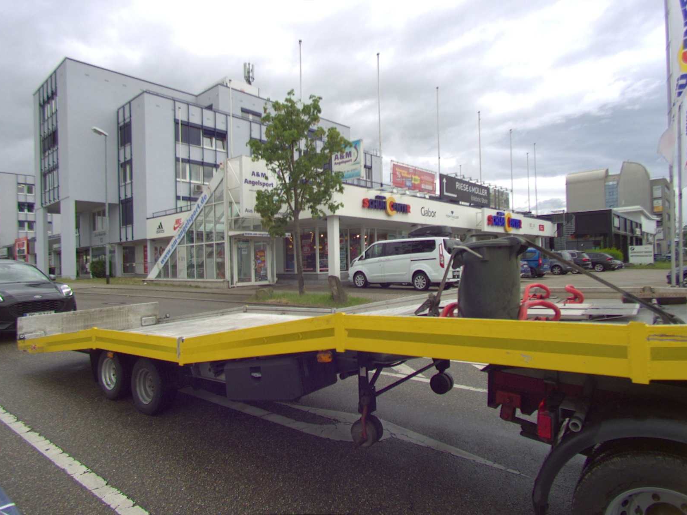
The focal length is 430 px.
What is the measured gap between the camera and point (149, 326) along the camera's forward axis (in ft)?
23.5

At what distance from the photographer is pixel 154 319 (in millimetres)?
7219

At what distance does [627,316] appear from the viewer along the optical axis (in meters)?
2.44

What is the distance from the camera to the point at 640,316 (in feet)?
7.68

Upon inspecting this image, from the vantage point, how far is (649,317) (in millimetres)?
2314

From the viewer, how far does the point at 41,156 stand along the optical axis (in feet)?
119

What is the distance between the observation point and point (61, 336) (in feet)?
19.8

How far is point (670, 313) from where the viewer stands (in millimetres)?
2293
